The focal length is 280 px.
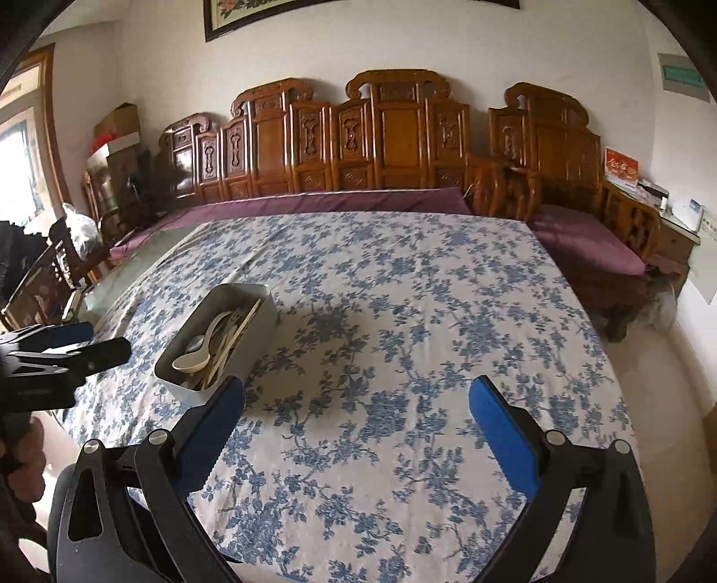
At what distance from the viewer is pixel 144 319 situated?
47.0 cm

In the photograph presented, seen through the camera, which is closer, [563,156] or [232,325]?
[232,325]

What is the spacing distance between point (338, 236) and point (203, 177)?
1410 millimetres

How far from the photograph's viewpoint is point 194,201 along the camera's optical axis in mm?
1541

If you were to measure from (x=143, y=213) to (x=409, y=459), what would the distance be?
6.778ft

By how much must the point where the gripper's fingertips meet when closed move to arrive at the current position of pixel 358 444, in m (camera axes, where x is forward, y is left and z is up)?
(0.143, 0.000, -0.117)

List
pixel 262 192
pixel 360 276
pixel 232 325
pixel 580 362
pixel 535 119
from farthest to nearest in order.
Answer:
pixel 262 192, pixel 535 119, pixel 360 276, pixel 232 325, pixel 580 362

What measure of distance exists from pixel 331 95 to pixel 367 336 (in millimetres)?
1375

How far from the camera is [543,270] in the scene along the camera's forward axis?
1.612 ft

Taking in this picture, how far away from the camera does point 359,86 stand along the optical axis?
3.533 feet

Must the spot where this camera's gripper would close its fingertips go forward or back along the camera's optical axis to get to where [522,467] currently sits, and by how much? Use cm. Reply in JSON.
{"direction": "back", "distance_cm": 6.7}

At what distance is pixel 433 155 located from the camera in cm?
117.6

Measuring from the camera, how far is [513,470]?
0.07m

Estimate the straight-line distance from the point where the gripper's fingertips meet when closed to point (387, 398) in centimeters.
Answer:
20.4

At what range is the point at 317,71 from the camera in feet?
3.54

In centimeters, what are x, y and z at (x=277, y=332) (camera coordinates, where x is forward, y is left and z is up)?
(41.8, 12.4, -4.6)

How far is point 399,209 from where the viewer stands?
1051 mm

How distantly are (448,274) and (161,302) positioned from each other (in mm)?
621

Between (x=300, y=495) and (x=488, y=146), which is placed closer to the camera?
(x=300, y=495)

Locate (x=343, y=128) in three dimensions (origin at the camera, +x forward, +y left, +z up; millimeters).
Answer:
(1207, 68, 888)

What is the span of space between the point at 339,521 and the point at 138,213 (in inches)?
81.27

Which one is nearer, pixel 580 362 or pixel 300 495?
pixel 300 495

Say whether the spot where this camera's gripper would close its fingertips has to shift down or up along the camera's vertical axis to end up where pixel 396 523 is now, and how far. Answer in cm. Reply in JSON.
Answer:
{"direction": "down", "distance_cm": 17.3}

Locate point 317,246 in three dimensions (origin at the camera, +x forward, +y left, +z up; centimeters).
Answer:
(62.2, 9.0, 12.9)

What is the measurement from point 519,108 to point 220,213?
1662 mm

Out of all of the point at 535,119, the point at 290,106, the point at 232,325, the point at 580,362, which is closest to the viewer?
the point at 580,362

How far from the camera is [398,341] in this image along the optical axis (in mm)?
386
